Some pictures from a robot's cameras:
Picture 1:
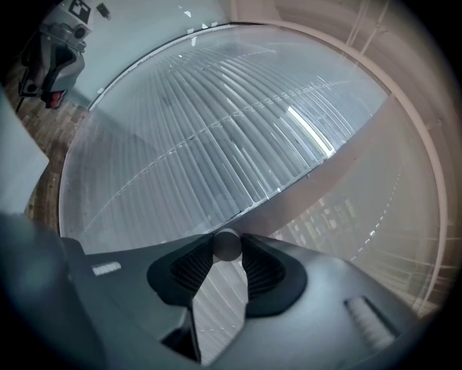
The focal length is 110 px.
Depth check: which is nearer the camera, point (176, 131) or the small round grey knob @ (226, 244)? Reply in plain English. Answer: Point (176, 131) and the small round grey knob @ (226, 244) differ in depth, and the closer of them is the small round grey knob @ (226, 244).
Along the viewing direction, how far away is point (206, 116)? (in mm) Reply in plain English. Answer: Point (206, 116) appears at a camera distance of 172 millimeters.
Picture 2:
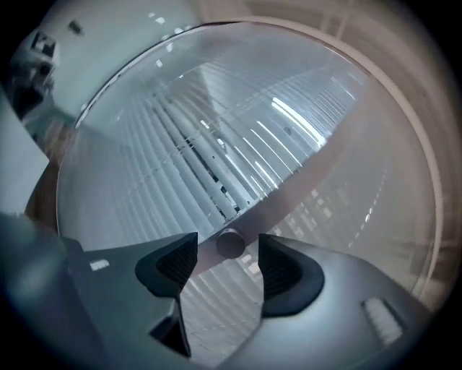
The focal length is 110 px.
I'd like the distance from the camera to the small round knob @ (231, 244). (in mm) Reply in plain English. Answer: The camera sees the small round knob @ (231, 244) at a depth of 102 millimeters.
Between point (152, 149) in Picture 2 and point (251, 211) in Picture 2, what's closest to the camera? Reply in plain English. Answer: Point (152, 149) in Picture 2 and point (251, 211) in Picture 2 differ in depth, and the closer of them is point (251, 211) in Picture 2.
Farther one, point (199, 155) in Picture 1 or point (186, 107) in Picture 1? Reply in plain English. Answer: Of the pair point (199, 155) in Picture 1 and point (186, 107) in Picture 1, the one farther out is point (186, 107) in Picture 1.
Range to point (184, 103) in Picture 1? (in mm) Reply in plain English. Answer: Point (184, 103) in Picture 1 has a depth from the camera of 193 millimeters.
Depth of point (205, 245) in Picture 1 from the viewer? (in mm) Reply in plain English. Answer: Judging by eye, point (205, 245) in Picture 1 is 83 millimeters from the camera.
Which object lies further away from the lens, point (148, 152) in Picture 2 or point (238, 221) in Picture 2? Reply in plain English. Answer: For point (148, 152) in Picture 2 versus point (238, 221) in Picture 2, the deeper object is point (148, 152) in Picture 2.
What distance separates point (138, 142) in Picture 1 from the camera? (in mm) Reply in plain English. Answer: The range from the camera to point (138, 142) in Picture 1 is 190 millimeters.
